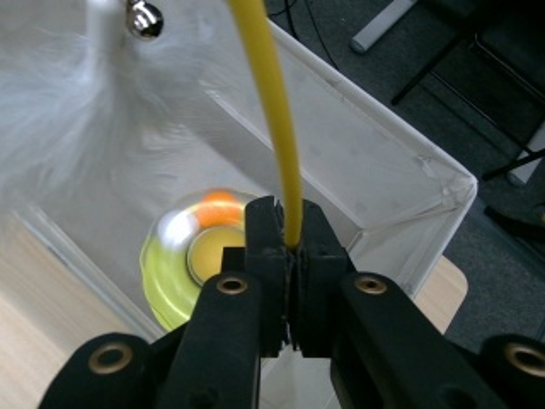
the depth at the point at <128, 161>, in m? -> 0.46
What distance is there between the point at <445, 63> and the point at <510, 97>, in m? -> 0.28
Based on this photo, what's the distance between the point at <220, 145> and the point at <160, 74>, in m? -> 0.13
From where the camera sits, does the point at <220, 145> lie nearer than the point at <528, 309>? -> yes
